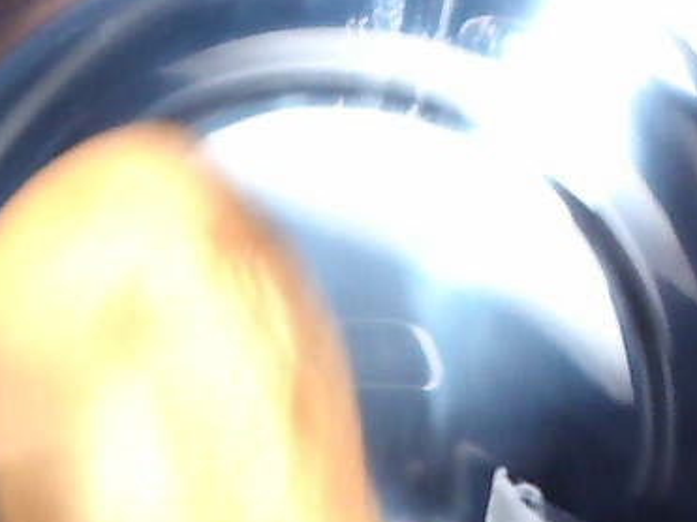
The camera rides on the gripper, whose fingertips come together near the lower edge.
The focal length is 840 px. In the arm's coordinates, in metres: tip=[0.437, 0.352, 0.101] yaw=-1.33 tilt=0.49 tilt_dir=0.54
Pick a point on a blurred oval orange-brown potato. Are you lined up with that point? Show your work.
Blurred oval orange-brown potato: at (158, 434)
Spot straight below the gripper: (239, 500)
Gap right in the picture ≈ -0.010 m
Gap up in the picture ≈ 0.011 m
Picture right, in the arm's axes = (cos(yaw), sin(yaw)) = (cos(-1.33), sin(-1.33)) = (0.238, -0.971)
Picture up, in the arm's axes = (-sin(yaw), cos(yaw)) = (0.971, 0.238)
Move = gap right × picture right + gap up × picture up = -0.010 × (0.238, -0.971) + 0.011 × (0.971, 0.238) = (0.008, 0.012) m
Target = tip + move = (0.437, 0.352) + (0.008, 0.012) = (0.445, 0.364) m
Length of the move = √(0.008² + 0.012²) = 0.014 m
Lined up (within 0.02 m)? 0.014 < 0.02, so yes
